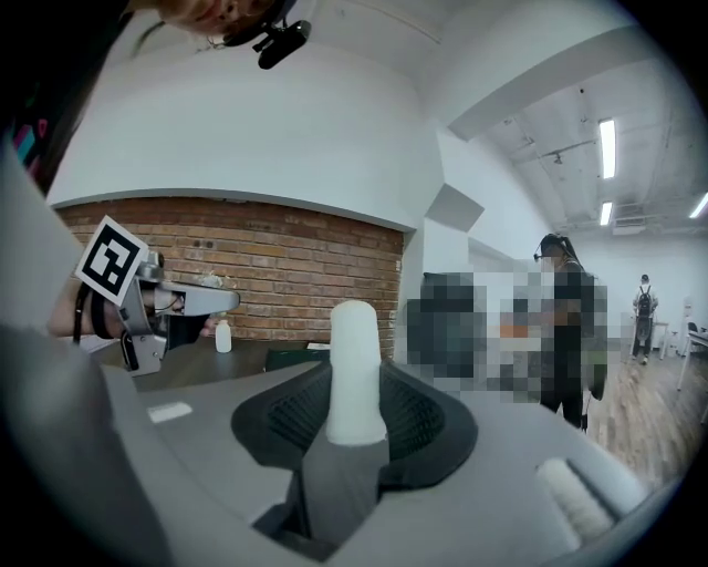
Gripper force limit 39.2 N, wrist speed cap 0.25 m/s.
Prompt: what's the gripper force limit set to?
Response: 39.2 N

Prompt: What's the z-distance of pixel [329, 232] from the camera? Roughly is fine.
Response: 848 millimeters

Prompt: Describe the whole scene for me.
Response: A gripper with black textured fingers has a pale rounded cylinder between them, and another hand-worn gripper with a black-and-white square marker is on the left. Behind them are a dark table with a white bottle and a brick wall below white plaster. On the right, a person in dark clothes stands near a pixelated area, with another person further back on a wood-look floor.

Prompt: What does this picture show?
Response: A gripper's wide-angle view of a white cylindrical item held between dark ribbed fingers, in a bright room with a brick wall and people around.

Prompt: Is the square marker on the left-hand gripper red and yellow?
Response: No, it's black and white.

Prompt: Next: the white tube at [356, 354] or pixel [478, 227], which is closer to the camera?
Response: the white tube at [356, 354]

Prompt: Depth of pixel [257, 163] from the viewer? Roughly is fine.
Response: 582 millimeters

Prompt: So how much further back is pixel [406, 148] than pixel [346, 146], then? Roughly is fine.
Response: 146 millimeters

